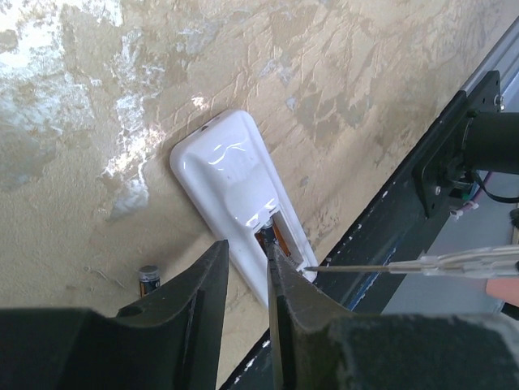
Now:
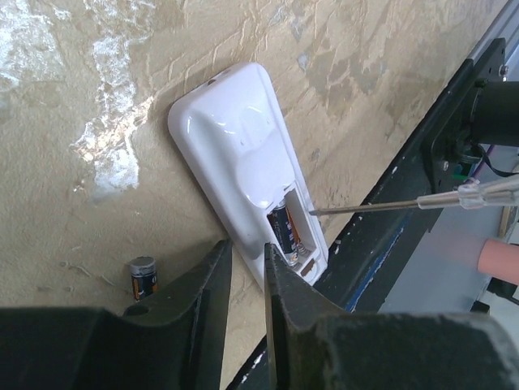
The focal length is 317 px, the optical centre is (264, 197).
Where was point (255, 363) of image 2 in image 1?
[247, 366]
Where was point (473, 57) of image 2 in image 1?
[466, 89]
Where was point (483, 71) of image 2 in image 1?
[476, 102]
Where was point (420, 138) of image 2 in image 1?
[411, 165]
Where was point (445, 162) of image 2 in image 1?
[437, 187]
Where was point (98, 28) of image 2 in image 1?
[121, 90]
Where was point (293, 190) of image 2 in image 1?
[279, 212]
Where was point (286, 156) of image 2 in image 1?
[271, 184]
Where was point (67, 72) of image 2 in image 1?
[97, 123]
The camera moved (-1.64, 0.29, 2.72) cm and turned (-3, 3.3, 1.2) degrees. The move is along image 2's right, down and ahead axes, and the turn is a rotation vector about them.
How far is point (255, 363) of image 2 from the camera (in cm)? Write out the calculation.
Match in image 1: (247, 366)
Lens distortion: small
With the camera's turn undone = (247, 366) rotated by (3, -3.3, -1.2) degrees = (233, 346)
Disparity in x = 233 - 255 = -22 px
Pixels from centre = 233 - 264 = -31 px
Depth = (focal length × move right - pixels from centre × move ahead) / disparity = (317 × (-1.64) - (-31) × 2.72) / (-22) = (-519.88 - (-84.32)) / (-22) = -435.56 / (-22) = 19.8 cm
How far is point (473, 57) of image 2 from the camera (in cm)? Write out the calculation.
Match in image 1: (466, 89)
Lens distortion: small
With the camera's turn undone = (466, 89) rotated by (3, -3.3, -1.2) degrees = (442, 70)
Disparity in x = 442 - 473 = -31 px
Pixels from centre = 442 - 264 = 178 px
Depth = (focal length × move right - pixels from centre × move ahead) / disparity = (317 × (-1.64) - 178 × 2.72) / (-31) = (-519.88 - 484.16) / (-31) = -1004.04 / (-31) = 32.4 cm
